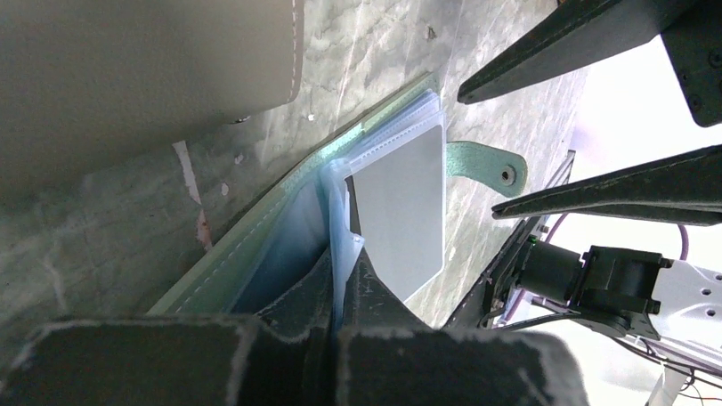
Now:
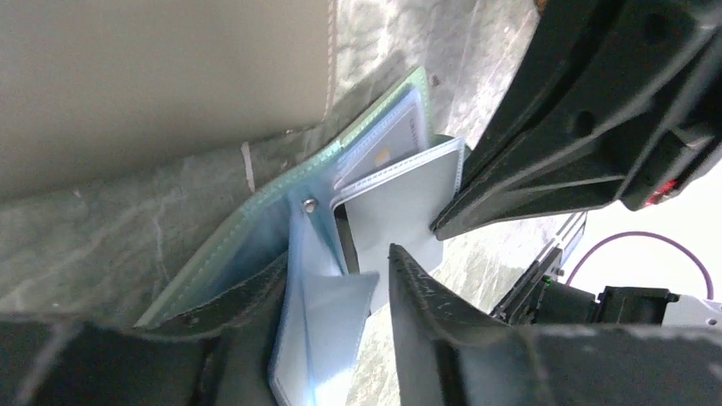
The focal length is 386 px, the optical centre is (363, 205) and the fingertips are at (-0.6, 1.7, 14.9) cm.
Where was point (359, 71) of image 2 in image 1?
[336, 25]
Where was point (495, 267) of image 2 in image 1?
[484, 234]
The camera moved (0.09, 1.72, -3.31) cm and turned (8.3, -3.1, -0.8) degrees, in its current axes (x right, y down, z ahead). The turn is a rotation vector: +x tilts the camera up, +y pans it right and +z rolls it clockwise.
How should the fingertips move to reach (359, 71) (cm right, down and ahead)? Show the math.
In image 1: (336, 25)
Lens distortion: small
Without the rotation = (336, 25) rotated by (-8.3, 3.1, 0.8) degrees = (360, 89)
Shift in y = 89 - 71 = 18 px
Pixels from centre = 89 - 205 = -116 px
Depth = (focal length · move down - pixels from centre · move ahead) / shift = (386 · 1.72 - (-116) · (-3.31)) / 18 = (663.92 - 383.96) / 18 = 279.96 / 18 = 15.6 cm
Right of the camera = (x - centre x) · depth / focal length = (359 - 363) · 15.6 / 386 = -0.2 cm
Down from the camera = (y - centre y) · depth / focal length = (71 - 205) · 15.6 / 386 = -5.4 cm
From the fingertips = (right, down, depth) - fingertips = (-0.2, -5.4, 15.6) - (-0.6, 1.7, 14.9) = (0.4, -7.1, 0.7) cm
Would closing now pinch that exact spot? no
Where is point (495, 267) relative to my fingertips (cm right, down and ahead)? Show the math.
In image 1: (484, 234)
Lens distortion: small
Without the rotation = (484, 234) rotated by (-8.3, 3.1, 0.8) degrees = (510, 294)
Shift in y = 294 - 267 = 27 px
Pixels from centre = 294 - 205 = 89 px
Depth = (focal length · move down - pixels from centre · move ahead) / shift = (386 · 1.72 - 89 · (-3.31)) / 27 = (663.92 - (-294.59)) / 27 = 958.51 / 27 = 35.5 cm
Right of the camera = (x - centre x) · depth / focal length = (495 - 363) · 35.5 / 386 = 12.1 cm
Down from the camera = (y - centre y) · depth / focal length = (267 - 205) · 35.5 / 386 = 5.7 cm
From the fingertips = (right, down, depth) - fingertips = (12.1, 5.7, 35.5) - (-0.6, 1.7, 14.9) = (12.7, 4.0, 20.6) cm
Would closing now pinch that exact spot? no
